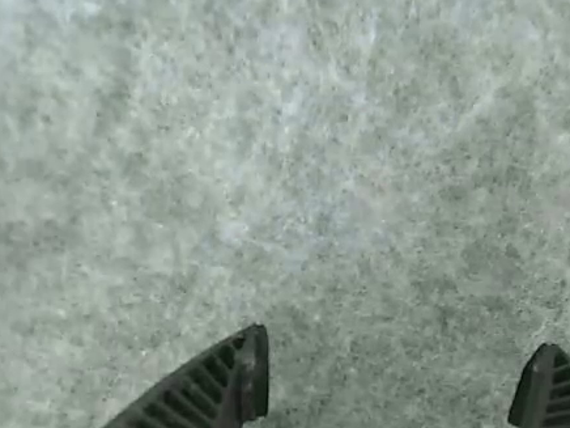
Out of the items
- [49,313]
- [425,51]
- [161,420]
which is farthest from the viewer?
[425,51]

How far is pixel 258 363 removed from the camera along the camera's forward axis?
11.4cm

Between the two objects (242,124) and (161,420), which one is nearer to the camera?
(161,420)

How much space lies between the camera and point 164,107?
0.433 feet

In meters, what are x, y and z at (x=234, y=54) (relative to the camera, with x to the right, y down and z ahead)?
(-0.011, -0.036, 0.136)

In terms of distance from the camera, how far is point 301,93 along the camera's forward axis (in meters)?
0.14

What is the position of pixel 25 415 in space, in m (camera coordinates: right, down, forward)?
(-0.053, 0.041, 0.121)

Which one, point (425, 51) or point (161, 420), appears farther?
point (425, 51)

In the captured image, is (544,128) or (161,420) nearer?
(161,420)

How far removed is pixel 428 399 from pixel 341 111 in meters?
0.07

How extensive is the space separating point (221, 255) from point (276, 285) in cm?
1.4

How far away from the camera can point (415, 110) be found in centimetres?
14.3

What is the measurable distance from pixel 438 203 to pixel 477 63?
0.04m

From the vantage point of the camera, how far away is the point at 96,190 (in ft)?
0.42

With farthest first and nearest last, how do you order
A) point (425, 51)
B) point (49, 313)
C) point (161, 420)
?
1. point (425, 51)
2. point (49, 313)
3. point (161, 420)

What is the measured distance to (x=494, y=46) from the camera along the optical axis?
0.15m

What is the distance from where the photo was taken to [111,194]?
0.13 meters

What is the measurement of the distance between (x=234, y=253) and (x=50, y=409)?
1.94 inches

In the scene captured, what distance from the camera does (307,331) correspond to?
0.13 metres

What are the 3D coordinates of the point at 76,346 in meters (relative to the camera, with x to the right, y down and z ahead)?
(-0.043, 0.028, 0.124)

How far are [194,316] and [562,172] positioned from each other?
9.9 cm

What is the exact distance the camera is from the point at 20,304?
0.404ft

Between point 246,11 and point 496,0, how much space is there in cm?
6.3
